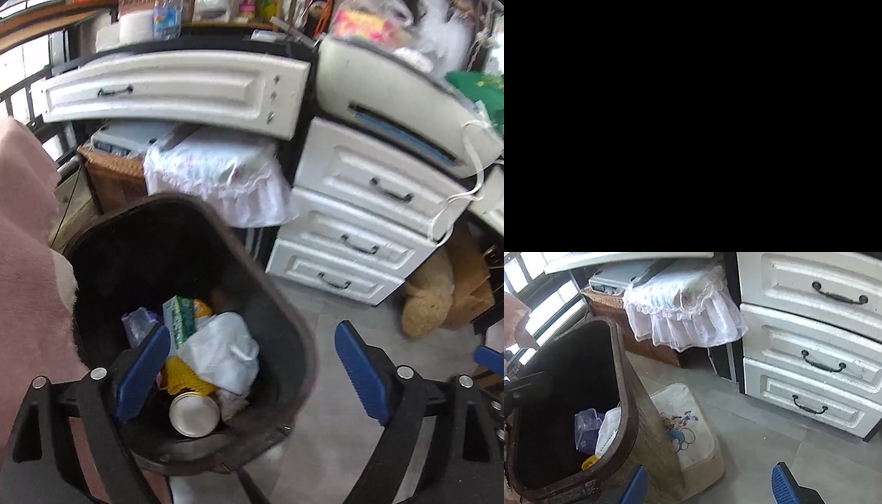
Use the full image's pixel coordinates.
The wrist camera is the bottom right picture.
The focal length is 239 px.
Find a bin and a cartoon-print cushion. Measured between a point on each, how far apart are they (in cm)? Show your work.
Bin: at (629, 410), depth ~ 24.5 cm
Cartoon-print cushion: at (687, 429), depth ~ 57.9 cm
Gap in the image plane ~ 5.7 cm
Depth gap = 57.9 - 24.5 = 33.4 cm
Total distance = sqrt(gap in the image plane**2 + depth gap**2) = sqrt(5.7**2 + 33.4**2) = 33.9 cm
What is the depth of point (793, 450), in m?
0.737
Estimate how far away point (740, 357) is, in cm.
70.0
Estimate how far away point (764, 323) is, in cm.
51.4
